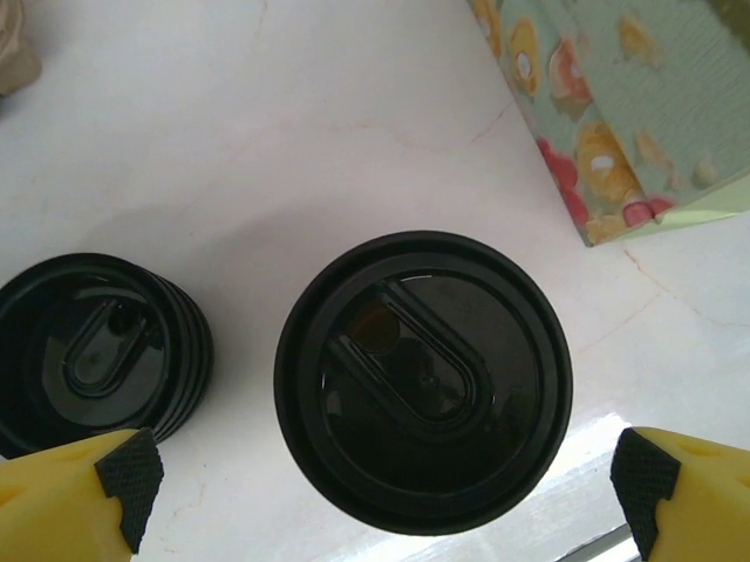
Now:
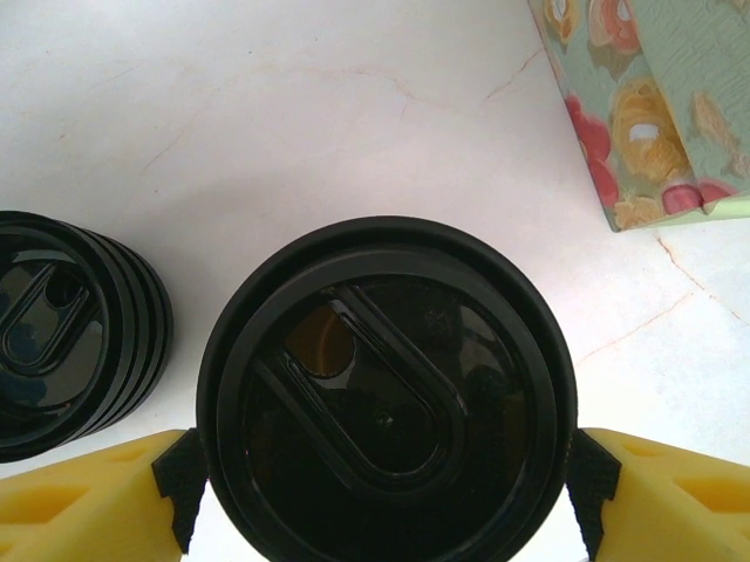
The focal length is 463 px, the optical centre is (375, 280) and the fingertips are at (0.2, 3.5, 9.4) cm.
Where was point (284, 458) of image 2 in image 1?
[355, 414]
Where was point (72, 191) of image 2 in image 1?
[115, 237]
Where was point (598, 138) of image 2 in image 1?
[566, 170]
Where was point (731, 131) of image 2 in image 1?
[666, 157]
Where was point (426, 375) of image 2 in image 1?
[458, 343]
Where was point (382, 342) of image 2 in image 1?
[422, 322]
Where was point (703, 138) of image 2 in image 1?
[646, 164]
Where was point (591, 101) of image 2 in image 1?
[557, 141]
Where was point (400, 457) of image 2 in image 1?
[442, 408]
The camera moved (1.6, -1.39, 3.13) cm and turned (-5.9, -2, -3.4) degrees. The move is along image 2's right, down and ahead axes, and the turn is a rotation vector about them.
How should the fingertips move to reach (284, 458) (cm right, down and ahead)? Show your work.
In image 1: (355, 414)
Lens distortion: small
Corrected for the turn = (355, 414) rotated by (5.9, 2, 3.4) degrees = (365, 363)
Shift in y = 363 - 458 = -95 px
Pixels from centre = 363 - 280 = 83 px
Depth = (focal length × move down - pixels from centre × move ahead) / shift = (463 × (-1.39) - 83 × 3.13) / (-95) = (-643.57 - 259.79) / (-95) = -903.36 / (-95) = 9.5 cm
Right of the camera = (x - centre x) × depth / focal length = (284 - 375) × 9.5 / 463 = -1.9 cm
Down from the camera = (y - centre y) × depth / focal length = (458 - 280) × 9.5 / 463 = 3.7 cm
From the fingertips = (right, down, depth) - fingertips = (-1.9, 3.7, 9.5) - (0.2, 3.5, 9.4) = (-2.1, 0.2, 0.1) cm
Between the fingers? maybe
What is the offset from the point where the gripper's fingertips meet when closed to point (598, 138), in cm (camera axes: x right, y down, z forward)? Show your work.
In image 1: (566, 170)
Lens distortion: small
Corrected for the turn = (566, 170) rotated by (5.9, 2, 3.4) degrees = (599, 129)
Shift in y = 129 - 138 = -9 px, too small to triangulate
Depth by eye ≈ 20.1 cm
Right of the camera = (x - centre x) × depth / focal length = (598 - 375) × 20.1 / 463 = 9.7 cm
Down from the camera = (y - centre y) × depth / focal length = (138 - 280) × 20.1 / 463 = -6.2 cm
From the fingertips = (right, down, depth) - fingertips = (9.7, -6.2, 20.1) - (0.2, 3.5, 9.4) = (9.5, -9.7, 10.7) cm
Between the fingers? no
